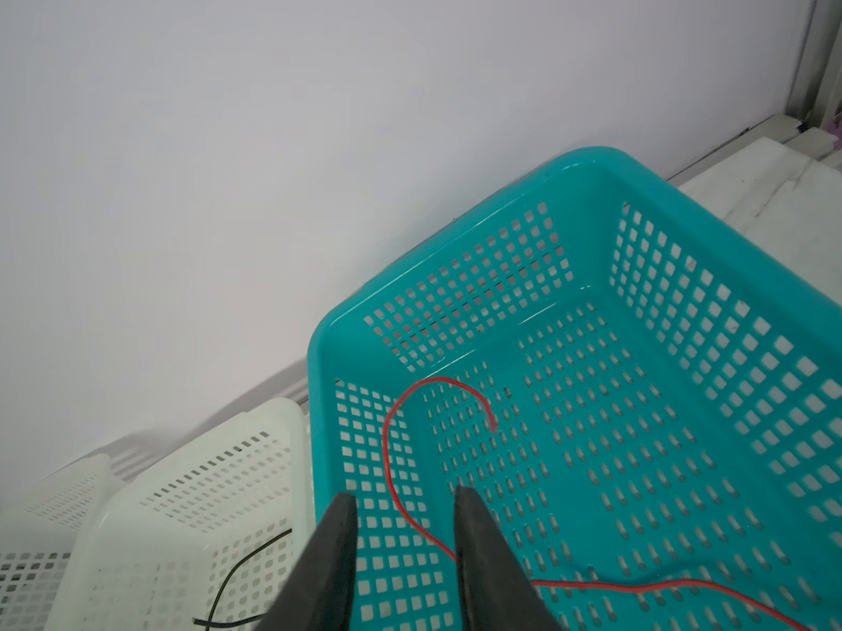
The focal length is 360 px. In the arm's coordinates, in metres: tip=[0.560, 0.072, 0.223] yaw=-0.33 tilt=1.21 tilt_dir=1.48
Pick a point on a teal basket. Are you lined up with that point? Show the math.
Teal basket: at (722, 229)
Going straight down, the gripper lands at: (563, 563)
Gap right in the picture ≈ 0.131 m
Gap up in the picture ≈ 0.115 m
Picture right, in the arm's axes = (cos(yaw), sin(yaw)) = (cos(-0.33), sin(-0.33)) = (0.946, -0.324)
Picture up, in the arm's axes = (-sin(yaw), cos(yaw)) = (0.324, 0.946)
Move = gap right · picture right + gap up · picture up = 0.131 · (0.946, -0.324) + 0.115 · (0.324, 0.946) = (0.161, 0.066) m
New position = tip + move = (0.560, 0.072) + (0.161, 0.066) = (0.721, 0.138) m
Length of the move = √(0.161² + 0.066²) = 0.174 m
Lined up (within 0.02 m)? 0.174 ≥ 0.02, so no
